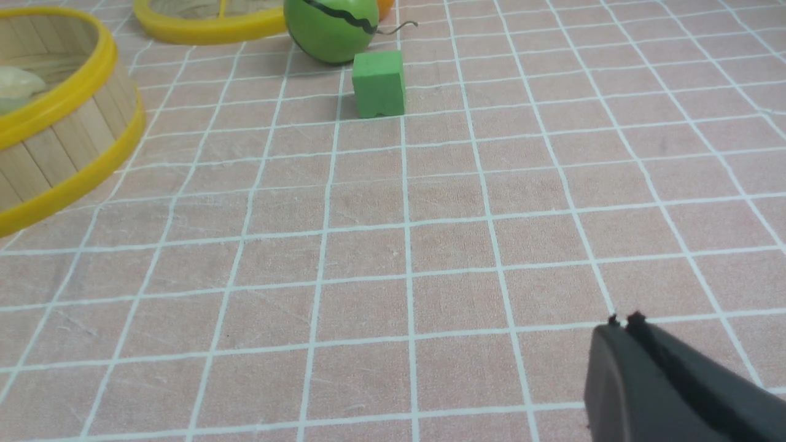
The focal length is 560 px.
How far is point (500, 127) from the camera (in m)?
0.394
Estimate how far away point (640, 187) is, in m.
0.338
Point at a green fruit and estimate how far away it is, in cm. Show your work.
Pixel: (331, 25)
Edges: (288, 32), (376, 32)
Span in the image = 376 − 288 = 88 px
Real span ≈ 7.0 cm
Distance = focal length × real span ÷ span in the image = 560 × 7.0 ÷ 88 = 44.5 cm
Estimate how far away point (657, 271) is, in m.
0.291
